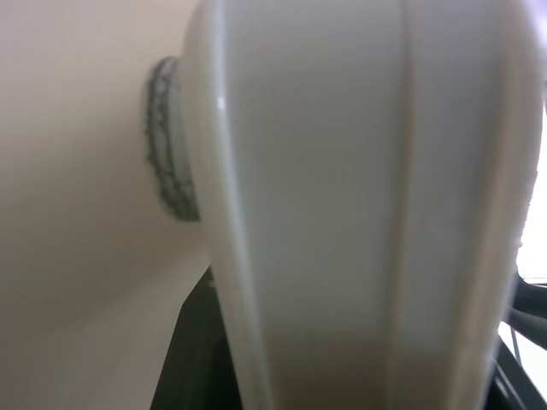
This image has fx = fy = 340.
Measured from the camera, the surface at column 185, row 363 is 6 cm away.
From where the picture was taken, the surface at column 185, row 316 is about 6 cm away.
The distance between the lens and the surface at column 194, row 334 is 6 cm.
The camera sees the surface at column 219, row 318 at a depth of 6 cm.
